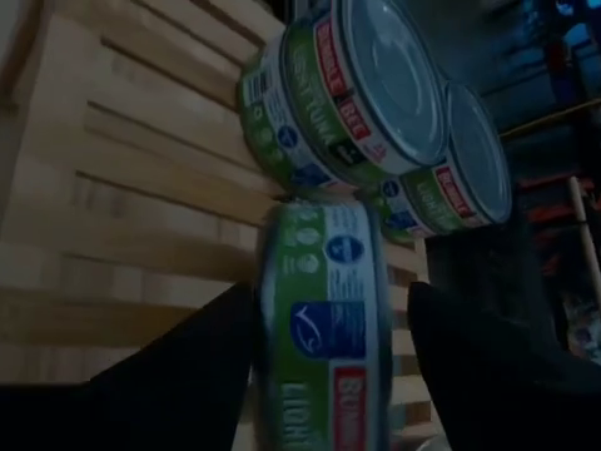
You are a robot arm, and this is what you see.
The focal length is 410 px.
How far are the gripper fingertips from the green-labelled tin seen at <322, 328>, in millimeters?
approximately 19 millimeters

